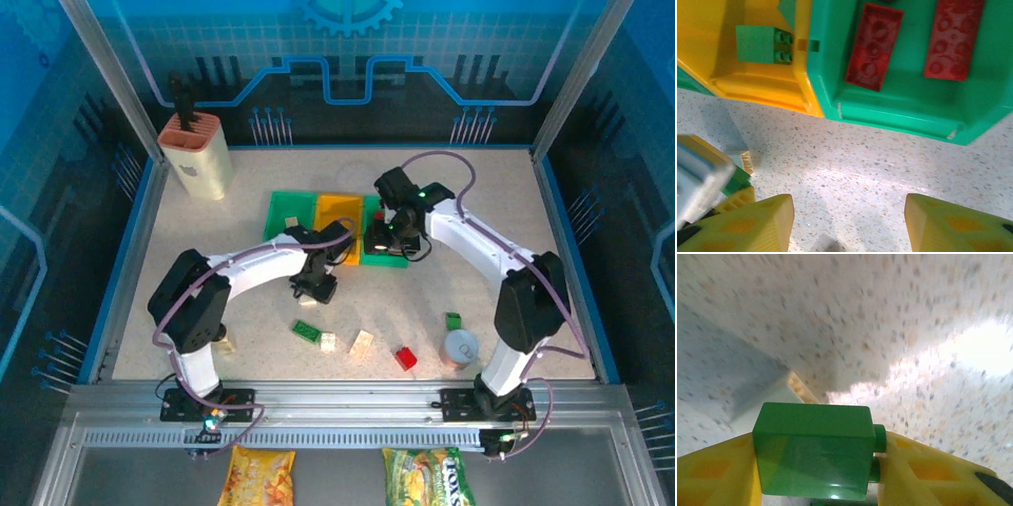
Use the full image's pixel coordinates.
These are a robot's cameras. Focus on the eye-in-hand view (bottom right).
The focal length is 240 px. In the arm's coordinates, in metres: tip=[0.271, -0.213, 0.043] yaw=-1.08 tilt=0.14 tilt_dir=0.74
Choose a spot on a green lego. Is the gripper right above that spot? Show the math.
Green lego: at (813, 457)
Going straight down, the gripper lands at: (819, 446)
Offset right in the image ≈ -0.002 m
Offset up in the image ≈ 0.008 m (as if seen from straight overhead; perspective puts the point's pixel below the landing spot)
Image right, in the arm's axes = (cos(yaw), sin(yaw)) = (cos(-1.08), sin(-1.08)) = (0.471, -0.882)
Image up, in the arm's axes = (-sin(yaw), cos(yaw)) = (0.882, 0.471)
Move = offset right * image right + offset up * image up = -0.002 * (0.471, -0.882) + 0.008 * (0.882, 0.471) = (0.006, 0.006) m
New position = tip + move = (0.271, -0.213) + (0.006, 0.006) = (0.277, -0.207) m
Length of the move = sqrt(0.006^2 + 0.006^2) = 0.008 m
Lined up (within 0.02 m)? 0.008 < 0.02, so yes
